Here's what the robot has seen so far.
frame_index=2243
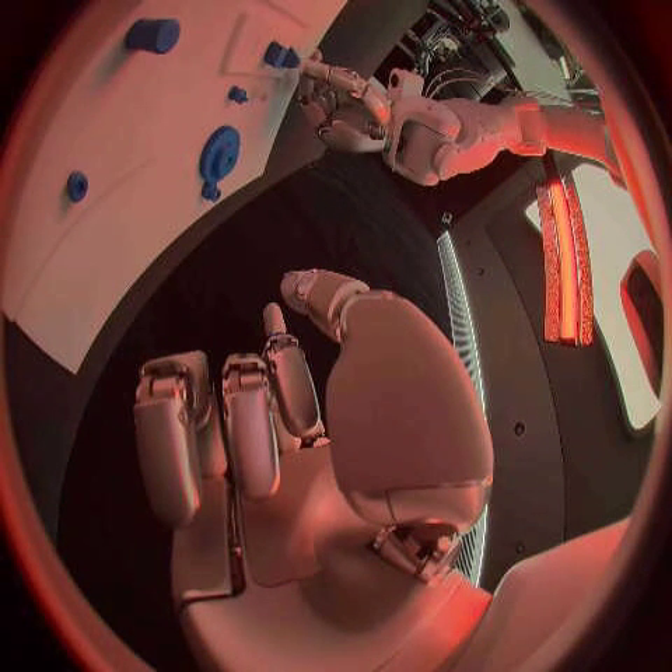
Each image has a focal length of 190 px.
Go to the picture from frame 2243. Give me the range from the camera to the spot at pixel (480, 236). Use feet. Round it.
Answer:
6ft
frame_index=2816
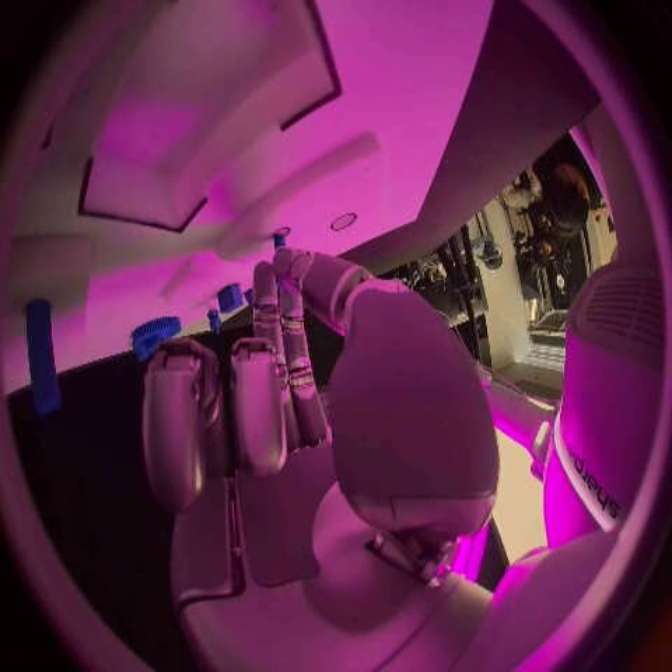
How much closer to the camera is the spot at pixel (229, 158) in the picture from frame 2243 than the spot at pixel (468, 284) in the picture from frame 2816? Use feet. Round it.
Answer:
1ft
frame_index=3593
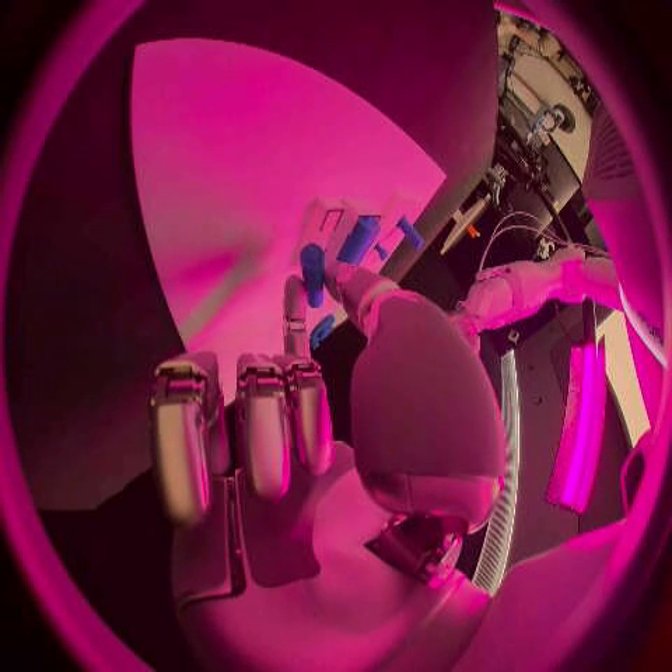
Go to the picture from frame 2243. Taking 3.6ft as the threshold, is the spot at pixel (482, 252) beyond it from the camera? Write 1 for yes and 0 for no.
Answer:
1
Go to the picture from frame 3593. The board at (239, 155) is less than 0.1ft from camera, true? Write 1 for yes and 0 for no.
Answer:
0
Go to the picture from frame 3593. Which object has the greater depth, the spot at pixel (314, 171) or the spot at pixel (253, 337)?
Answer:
The spot at pixel (253, 337)
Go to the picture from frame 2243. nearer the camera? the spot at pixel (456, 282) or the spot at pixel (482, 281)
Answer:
The spot at pixel (482, 281)
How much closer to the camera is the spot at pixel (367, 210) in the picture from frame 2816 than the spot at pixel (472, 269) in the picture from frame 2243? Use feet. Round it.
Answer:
6ft
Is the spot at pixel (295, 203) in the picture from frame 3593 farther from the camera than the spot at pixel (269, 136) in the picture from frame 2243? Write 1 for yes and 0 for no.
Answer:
0
